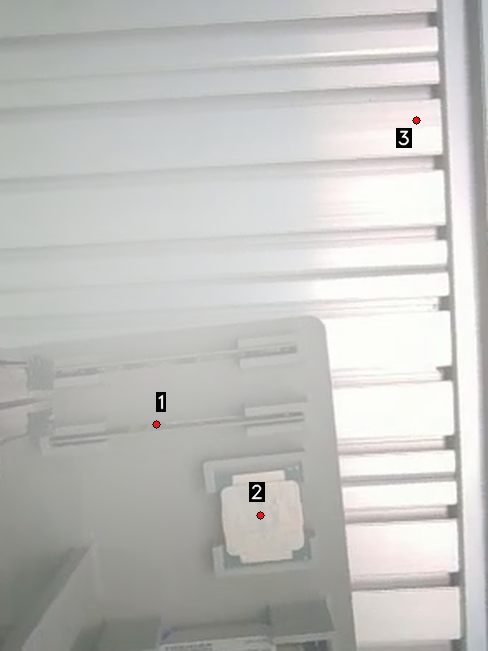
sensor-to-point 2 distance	13 inches.
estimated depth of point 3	15 inches.
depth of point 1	14 inches.
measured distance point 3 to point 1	9 inches.
